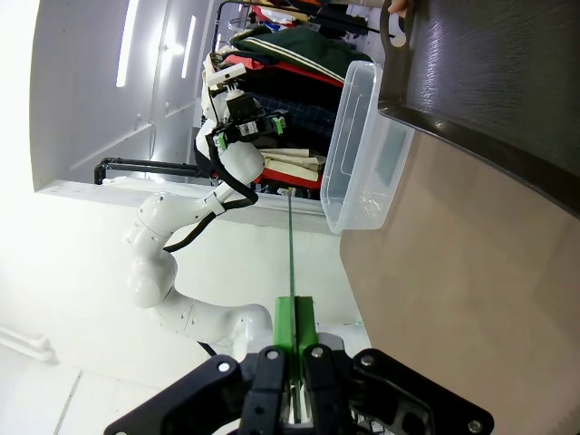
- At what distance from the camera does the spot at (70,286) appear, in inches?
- 75 inches
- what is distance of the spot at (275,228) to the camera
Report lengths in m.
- 1.91 meters
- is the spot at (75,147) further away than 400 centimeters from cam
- No
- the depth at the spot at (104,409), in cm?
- 215 centimeters
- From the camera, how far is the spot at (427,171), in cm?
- 49 centimeters
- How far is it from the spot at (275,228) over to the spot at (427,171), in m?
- 1.46 meters
